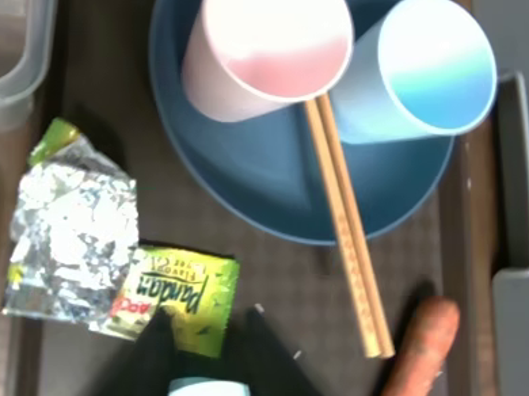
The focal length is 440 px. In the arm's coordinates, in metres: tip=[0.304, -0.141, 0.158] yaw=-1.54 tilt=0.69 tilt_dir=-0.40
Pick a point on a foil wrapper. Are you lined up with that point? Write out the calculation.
Foil wrapper: pixel (73, 229)
Going straight down, the gripper lands at: (110, 275)
Offset right in the picture: about -0.020 m
Offset up in the picture: about 0.024 m
Picture right, in the arm's axes = (cos(yaw), sin(yaw)) = (cos(-1.54), sin(-1.54)) = (0.031, -1.000)
Picture up, in the arm's axes = (-sin(yaw), cos(yaw)) = (1.000, 0.031)
Move = offset right * picture right + offset up * picture up = -0.020 * (0.031, -1.000) + 0.024 * (1.000, 0.031) = (0.023, 0.021) m
Goal = tip + move = (0.304, -0.141) + (0.023, 0.021) = (0.327, -0.120) m
Distance to move = sqrt(0.023^2 + 0.021^2) = 0.031 m
Lined up (within 0.02 m)? 0.031 >= 0.02, so no
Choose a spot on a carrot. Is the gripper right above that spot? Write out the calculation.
Carrot: pixel (433, 328)
Going straight down, the gripper lands at: (110, 275)
Offset right in the picture: about 0.205 m
Offset up in the picture: about -0.036 m
Picture right, in the arm's axes = (cos(yaw), sin(yaw)) = (cos(-1.54), sin(-1.54)) = (0.031, -1.000)
Picture up, in the arm's axes = (-sin(yaw), cos(yaw)) = (1.000, 0.031)
Move = offset right * picture right + offset up * picture up = 0.205 * (0.031, -1.000) + (-0.036) * (1.000, 0.031) = (-0.030, -0.206) m
Goal = tip + move = (0.304, -0.141) + (-0.030, -0.206) = (0.274, -0.347) m
Distance to move = sqrt((-0.030)^2 + (-0.206)^2) = 0.208 m
Lined up (within 0.02 m)? 0.208 >= 0.02, so no
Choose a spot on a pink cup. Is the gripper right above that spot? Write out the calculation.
Pink cup: pixel (270, 46)
Going straight down, the gripper lands at: (110, 275)
Offset right in the picture: about 0.077 m
Offset up in the picture: about 0.124 m
Picture right, in the arm's axes = (cos(yaw), sin(yaw)) = (cos(-1.54), sin(-1.54)) = (0.031, -1.000)
Picture up, in the arm's axes = (-sin(yaw), cos(yaw)) = (1.000, 0.031)
Move = offset right * picture right + offset up * picture up = 0.077 * (0.031, -1.000) + 0.124 * (1.000, 0.031) = (0.126, -0.073) m
Goal = tip + move = (0.304, -0.141) + (0.126, -0.073) = (0.430, -0.214) m
Distance to move = sqrt(0.126^2 + (-0.073)^2) = 0.146 m
Lined up (within 0.02 m)? 0.146 >= 0.02, so no
